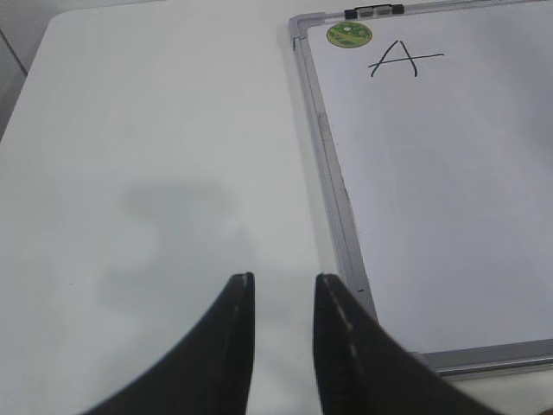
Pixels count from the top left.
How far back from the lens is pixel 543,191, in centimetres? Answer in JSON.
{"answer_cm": 39.3}
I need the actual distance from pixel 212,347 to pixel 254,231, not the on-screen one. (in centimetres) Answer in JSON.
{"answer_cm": 31.4}
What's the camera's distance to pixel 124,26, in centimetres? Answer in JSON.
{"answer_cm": 61.7}
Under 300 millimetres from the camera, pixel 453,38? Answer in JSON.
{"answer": false}
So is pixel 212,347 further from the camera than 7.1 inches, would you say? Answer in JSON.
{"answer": false}
